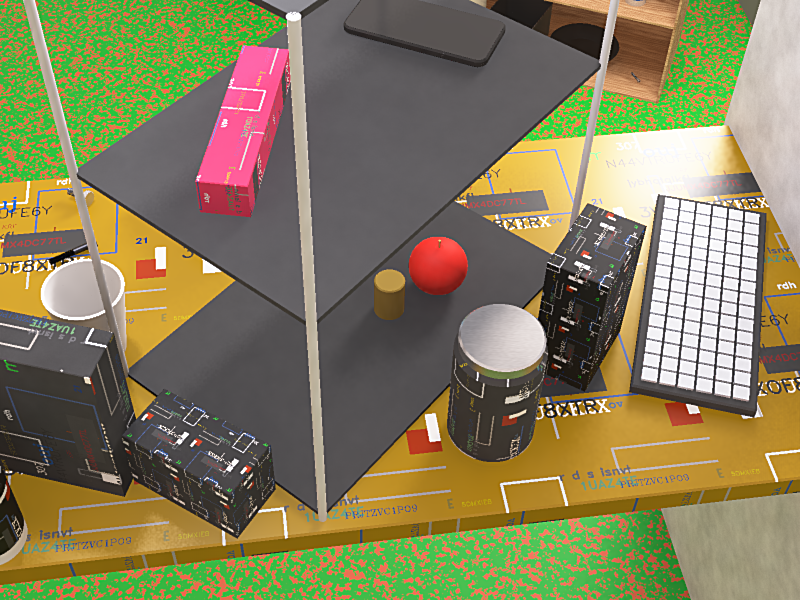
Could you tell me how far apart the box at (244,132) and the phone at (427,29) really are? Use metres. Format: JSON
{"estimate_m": 0.25}
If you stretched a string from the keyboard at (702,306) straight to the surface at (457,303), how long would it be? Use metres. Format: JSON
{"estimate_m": 0.27}
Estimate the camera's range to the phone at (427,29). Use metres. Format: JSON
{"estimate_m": 1.14}
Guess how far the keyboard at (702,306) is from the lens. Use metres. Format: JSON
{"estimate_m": 1.29}
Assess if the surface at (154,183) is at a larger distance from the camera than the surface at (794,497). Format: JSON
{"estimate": false}
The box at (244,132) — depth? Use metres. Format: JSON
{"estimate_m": 0.99}
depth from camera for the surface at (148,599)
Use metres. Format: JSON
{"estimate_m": 1.81}
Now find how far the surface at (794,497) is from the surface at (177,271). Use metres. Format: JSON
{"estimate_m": 0.79}
